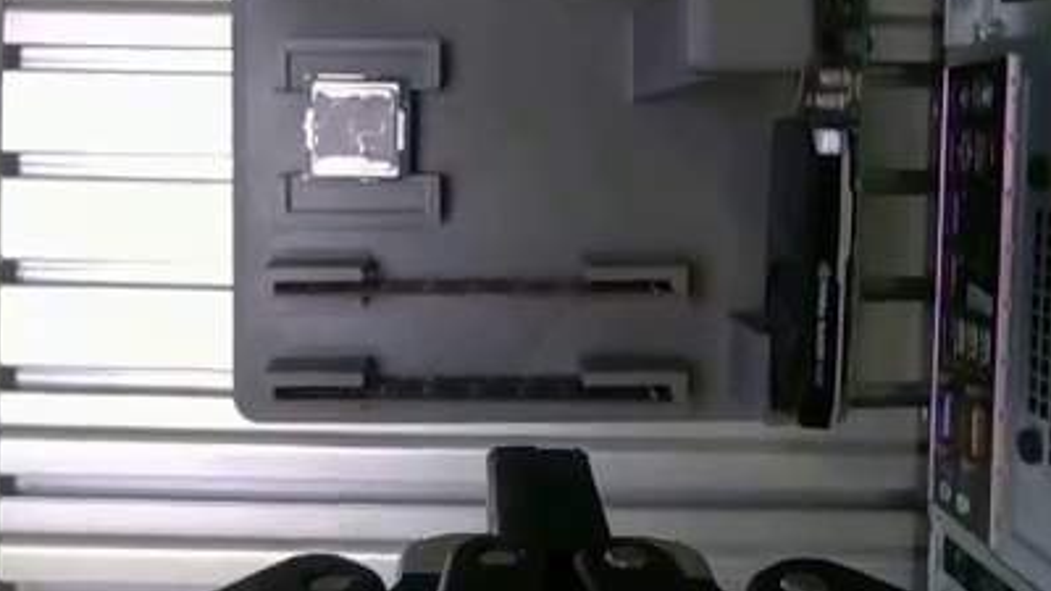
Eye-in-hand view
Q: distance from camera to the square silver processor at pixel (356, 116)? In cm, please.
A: roughly 35.9 centimeters
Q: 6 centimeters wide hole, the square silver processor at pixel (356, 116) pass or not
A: yes
